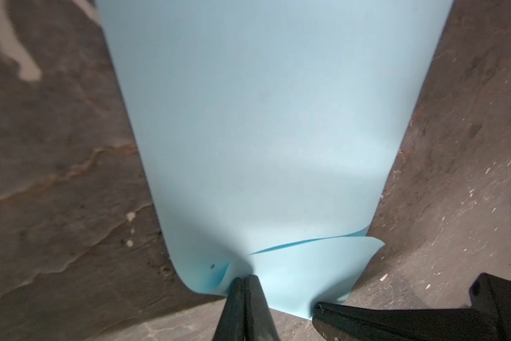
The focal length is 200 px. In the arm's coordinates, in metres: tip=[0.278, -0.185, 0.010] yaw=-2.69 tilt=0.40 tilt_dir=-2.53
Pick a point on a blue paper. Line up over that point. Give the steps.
Blue paper: pixel (270, 93)
Where the gripper would land: (240, 286)
Offset right in the image ≈ 0.009 m
Offset up in the image ≈ 0.080 m
Image right, in the arm's axes = (cos(yaw), sin(yaw)) = (cos(-2.69), sin(-2.69)) = (-0.900, -0.436)
Image up, in the arm's axes = (-sin(yaw), cos(yaw)) = (0.436, -0.900)
Move = offset right × image right + offset up × image up = 0.009 × (-0.900, -0.436) + 0.080 × (0.436, -0.900) = (0.027, -0.076) m
Target = tip + move = (0.278, -0.185) + (0.027, -0.076) = (0.305, -0.261) m
Length of the move = √(0.027² + (-0.076)²) = 0.081 m
Lined up already (within 0.02 m)? 0.081 ≥ 0.02, so no
